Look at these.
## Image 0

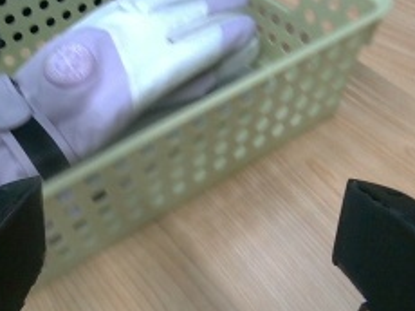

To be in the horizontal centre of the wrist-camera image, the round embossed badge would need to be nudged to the right.
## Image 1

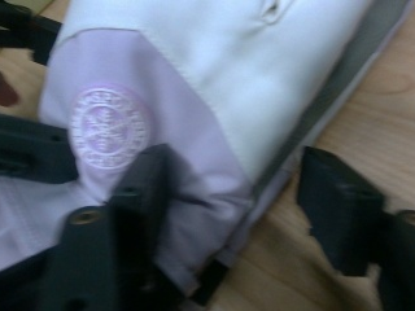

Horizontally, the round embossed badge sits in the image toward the left.
